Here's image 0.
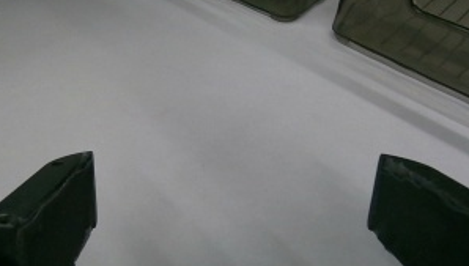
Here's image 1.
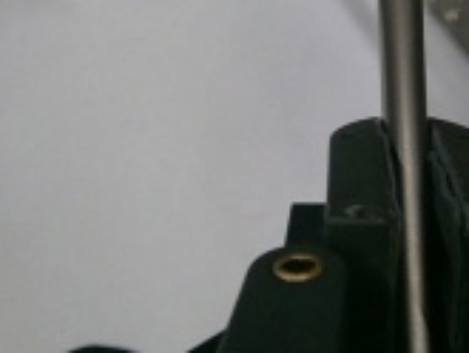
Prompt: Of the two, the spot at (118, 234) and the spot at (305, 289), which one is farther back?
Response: spot at (118, 234)

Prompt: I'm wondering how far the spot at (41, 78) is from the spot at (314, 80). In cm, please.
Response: 11.9

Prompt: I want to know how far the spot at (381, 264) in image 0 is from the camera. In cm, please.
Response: 12.6

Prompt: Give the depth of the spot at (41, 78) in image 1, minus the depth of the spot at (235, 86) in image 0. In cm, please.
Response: 9.6

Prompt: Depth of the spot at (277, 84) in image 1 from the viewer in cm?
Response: 24.8

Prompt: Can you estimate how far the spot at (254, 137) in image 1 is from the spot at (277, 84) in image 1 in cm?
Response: 2.6

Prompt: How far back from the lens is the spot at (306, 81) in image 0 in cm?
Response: 18.7

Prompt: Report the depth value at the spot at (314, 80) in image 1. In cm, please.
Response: 24.4

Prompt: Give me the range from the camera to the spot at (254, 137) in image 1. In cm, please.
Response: 24.0

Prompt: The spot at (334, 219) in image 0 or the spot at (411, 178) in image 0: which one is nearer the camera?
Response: spot at (411, 178) in image 0

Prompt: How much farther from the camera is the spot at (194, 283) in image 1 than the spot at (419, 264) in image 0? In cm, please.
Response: 14.1

